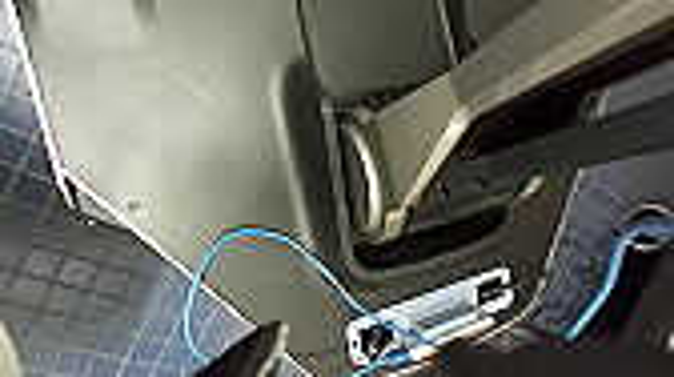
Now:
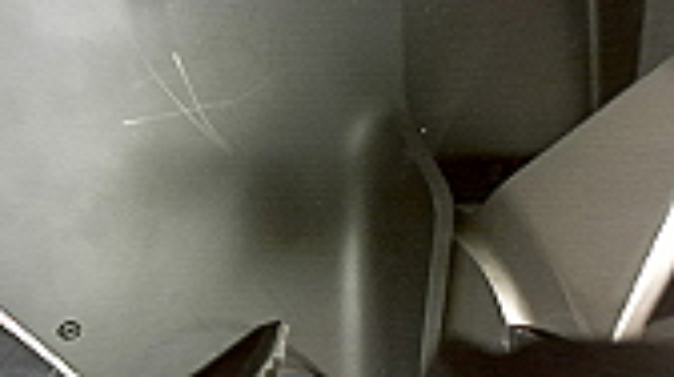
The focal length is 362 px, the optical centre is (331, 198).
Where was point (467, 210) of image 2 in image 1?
[348, 110]
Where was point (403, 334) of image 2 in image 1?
[325, 191]
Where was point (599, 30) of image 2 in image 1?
out of view
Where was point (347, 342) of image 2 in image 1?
[296, 207]
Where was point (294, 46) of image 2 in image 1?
[233, 32]
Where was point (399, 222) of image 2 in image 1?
[308, 123]
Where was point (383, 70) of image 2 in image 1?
[288, 39]
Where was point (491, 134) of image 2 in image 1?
[378, 73]
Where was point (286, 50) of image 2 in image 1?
[229, 35]
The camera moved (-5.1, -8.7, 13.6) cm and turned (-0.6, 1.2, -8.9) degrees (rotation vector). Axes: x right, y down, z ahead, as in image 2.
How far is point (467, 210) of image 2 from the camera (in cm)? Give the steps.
In image 1: (348, 110)
Lens distortion: small
Corrected for the turn = (348, 110) rotated by (0.6, -1.2, 8.9) degrees = (354, 109)
Shift in x = 354 - 467 = -113 px
Pixels from centre = 354 - 331 = 23 px
Depth = (focal length * move right - pixels from centre * move ahead) / shift = (362 * (-5.1) - 23 * 13.6) / (-113) = (-1846.2 - 312.8) / (-113) = -2159 / (-113) = 19.1 cm
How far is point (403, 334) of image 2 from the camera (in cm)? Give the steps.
In image 1: (325, 191)
Lens distortion: small
Corrected for the turn = (325, 191) rotated by (0.6, -1.2, 8.9) degrees = (319, 186)
Shift in y = 186 - 334 = -148 px
Pixels from centre = 186 - 198 = -12 px
Depth = (focal length * move down - pixels from centre * move ahead) / shift = (362 * (-8.7) - (-12) * 13.6) / (-148) = (-3149.4 - (-163.2)) / (-148) = -2986.2 / (-148) = 20.2 cm
